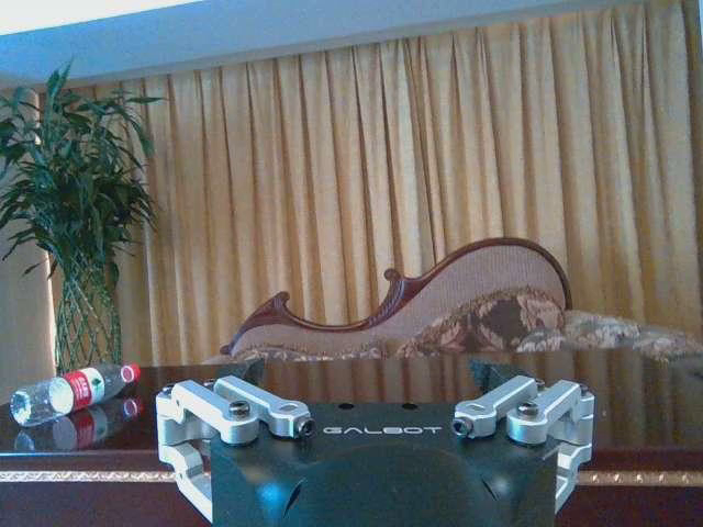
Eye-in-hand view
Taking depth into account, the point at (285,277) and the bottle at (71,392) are 202.5 cm apart.
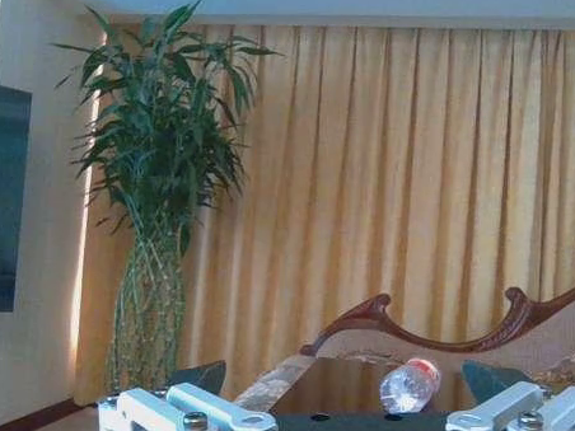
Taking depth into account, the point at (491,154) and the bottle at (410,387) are 223.1 cm apart.
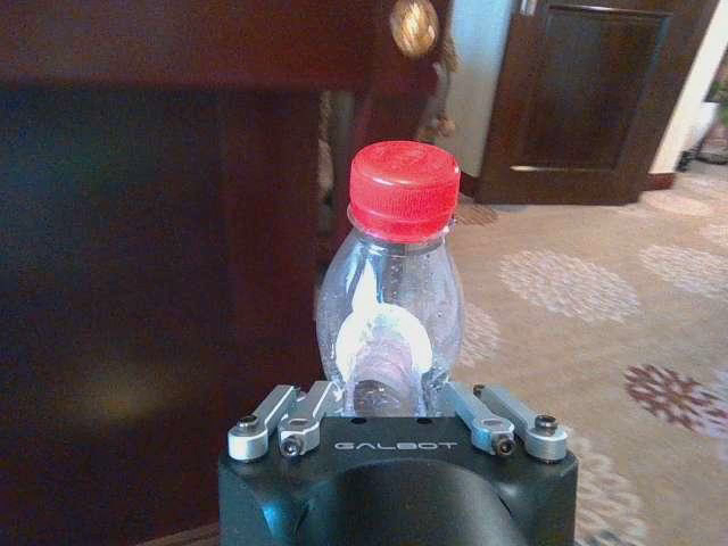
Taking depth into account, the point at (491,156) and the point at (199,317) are 155.8 cm apart.
